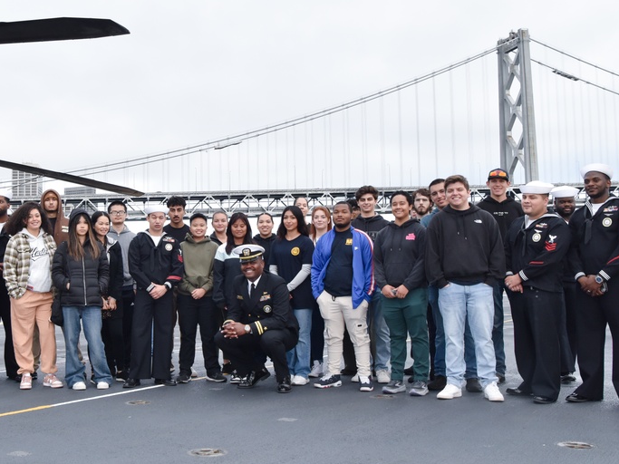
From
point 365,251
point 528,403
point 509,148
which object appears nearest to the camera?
point 528,403

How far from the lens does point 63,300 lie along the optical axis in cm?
624

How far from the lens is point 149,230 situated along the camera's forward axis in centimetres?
675

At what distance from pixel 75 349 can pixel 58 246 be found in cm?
101

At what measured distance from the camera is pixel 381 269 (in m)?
6.31

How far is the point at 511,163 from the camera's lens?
156 ft

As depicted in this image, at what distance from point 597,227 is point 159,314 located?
4.01 meters

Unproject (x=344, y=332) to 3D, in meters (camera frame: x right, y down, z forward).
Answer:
(0.37, 1.07, 7.15)

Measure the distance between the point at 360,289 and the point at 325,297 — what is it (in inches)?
14.2

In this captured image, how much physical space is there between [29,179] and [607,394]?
31.6 meters

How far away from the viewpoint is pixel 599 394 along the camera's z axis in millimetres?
5446

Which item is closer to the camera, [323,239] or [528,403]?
[528,403]

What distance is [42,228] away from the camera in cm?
659

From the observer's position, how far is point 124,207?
724 centimetres

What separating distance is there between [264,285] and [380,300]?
117 cm

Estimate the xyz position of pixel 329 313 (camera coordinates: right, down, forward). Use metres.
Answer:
(0.19, 0.78, 6.44)

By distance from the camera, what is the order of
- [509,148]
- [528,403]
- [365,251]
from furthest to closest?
[509,148] > [365,251] > [528,403]

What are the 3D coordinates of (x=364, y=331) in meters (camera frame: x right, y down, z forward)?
(0.52, 0.94, 6.35)

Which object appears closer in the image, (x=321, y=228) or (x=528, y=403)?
(x=528, y=403)

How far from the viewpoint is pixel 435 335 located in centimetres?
657

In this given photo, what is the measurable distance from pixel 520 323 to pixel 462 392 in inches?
30.6

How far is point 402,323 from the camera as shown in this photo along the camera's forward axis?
6196 millimetres

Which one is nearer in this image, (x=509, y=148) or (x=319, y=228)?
(x=319, y=228)
